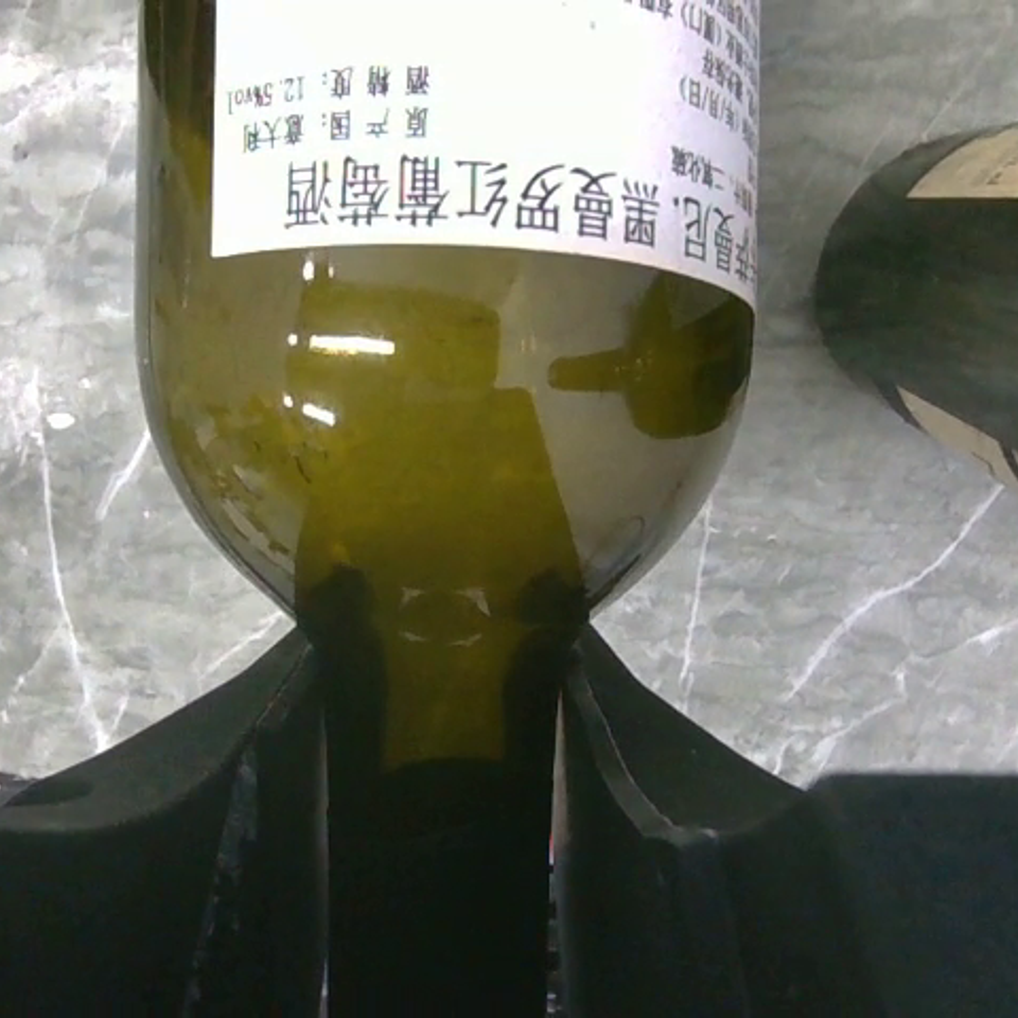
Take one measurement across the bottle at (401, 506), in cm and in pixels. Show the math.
True size ≈ 6.1 cm
Endpoints: (189, 506), (698, 506)
Size in the image = 698 - 189 = 509 px
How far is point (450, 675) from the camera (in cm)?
10.7
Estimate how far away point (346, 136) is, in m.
0.081
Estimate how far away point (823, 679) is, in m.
0.292
